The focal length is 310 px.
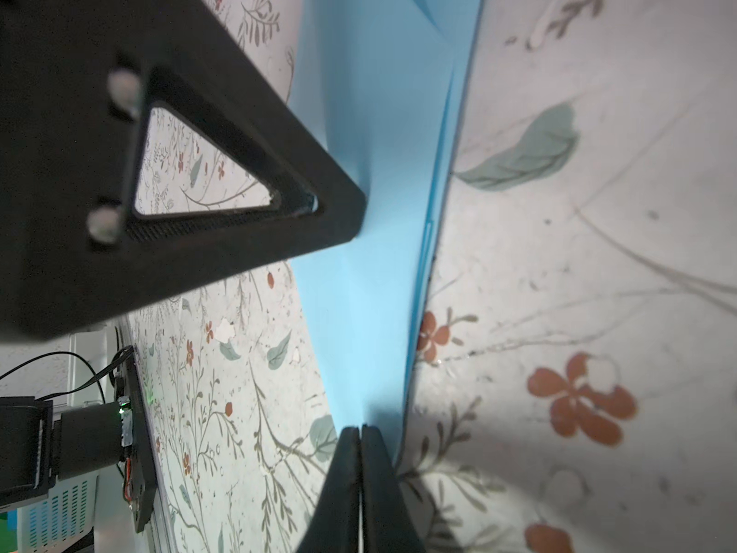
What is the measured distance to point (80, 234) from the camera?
0.049 metres

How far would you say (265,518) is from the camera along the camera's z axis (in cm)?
14.8

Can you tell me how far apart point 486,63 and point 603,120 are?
0.032 m

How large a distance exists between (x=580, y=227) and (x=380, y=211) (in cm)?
5.3

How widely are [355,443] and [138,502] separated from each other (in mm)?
336

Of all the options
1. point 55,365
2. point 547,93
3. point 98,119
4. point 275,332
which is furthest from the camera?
point 55,365

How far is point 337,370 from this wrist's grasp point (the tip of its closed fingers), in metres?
0.025

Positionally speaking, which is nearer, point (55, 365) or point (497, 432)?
point (497, 432)

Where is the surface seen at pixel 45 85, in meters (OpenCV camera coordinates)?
(-0.045, -0.025, 0.041)

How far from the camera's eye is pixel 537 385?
68 mm

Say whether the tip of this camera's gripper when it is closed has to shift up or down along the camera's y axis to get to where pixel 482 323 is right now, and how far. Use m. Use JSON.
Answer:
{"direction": "up", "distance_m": 0.037}

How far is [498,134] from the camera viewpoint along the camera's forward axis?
7.5 centimetres

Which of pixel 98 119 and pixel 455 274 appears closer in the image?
pixel 98 119

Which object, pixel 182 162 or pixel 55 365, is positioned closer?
pixel 182 162

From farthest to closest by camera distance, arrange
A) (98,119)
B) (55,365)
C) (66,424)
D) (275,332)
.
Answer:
(55,365) > (66,424) > (275,332) > (98,119)

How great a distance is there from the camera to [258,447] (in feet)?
0.509

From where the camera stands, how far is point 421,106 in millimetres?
88

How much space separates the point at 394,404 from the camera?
0.093m

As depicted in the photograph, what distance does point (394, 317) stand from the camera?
0.305 feet

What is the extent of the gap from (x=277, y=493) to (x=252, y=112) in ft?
0.479

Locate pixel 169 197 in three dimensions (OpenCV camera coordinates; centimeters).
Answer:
(-19.7, -7.4, 30.2)

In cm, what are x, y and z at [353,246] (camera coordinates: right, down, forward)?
(-0.5, -1.0, 10.7)

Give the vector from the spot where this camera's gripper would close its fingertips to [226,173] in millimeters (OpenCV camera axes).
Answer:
(-90, -112, 104)

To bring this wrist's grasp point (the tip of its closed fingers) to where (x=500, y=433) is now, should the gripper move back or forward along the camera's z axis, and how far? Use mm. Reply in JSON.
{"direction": "back", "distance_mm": 22}

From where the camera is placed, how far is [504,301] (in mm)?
73
